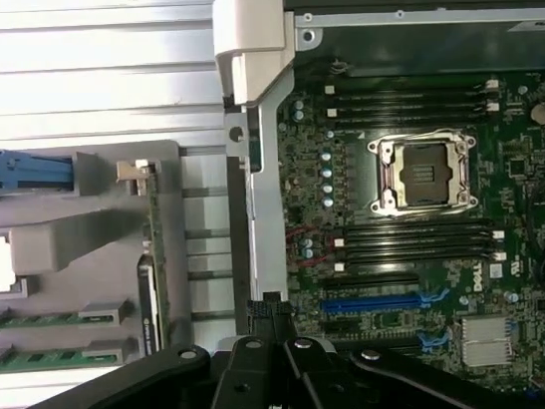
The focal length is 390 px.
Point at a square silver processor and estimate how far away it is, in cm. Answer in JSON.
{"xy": [423, 168], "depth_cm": 36.0}
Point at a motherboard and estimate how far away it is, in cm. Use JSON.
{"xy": [425, 189], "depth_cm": 36.1}
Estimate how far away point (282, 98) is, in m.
0.223
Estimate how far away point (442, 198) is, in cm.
36.2
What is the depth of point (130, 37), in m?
0.370
